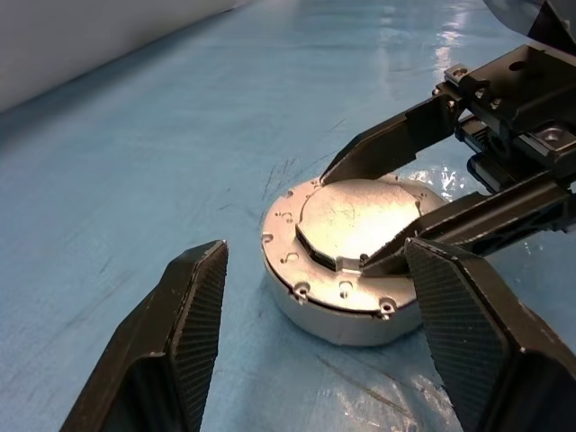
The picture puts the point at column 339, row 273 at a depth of 150 millimetres.
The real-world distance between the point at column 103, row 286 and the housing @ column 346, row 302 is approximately 147 millimetres.
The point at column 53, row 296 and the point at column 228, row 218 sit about 112 millimetres from each other.
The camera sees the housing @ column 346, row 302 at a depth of 139 millimetres.
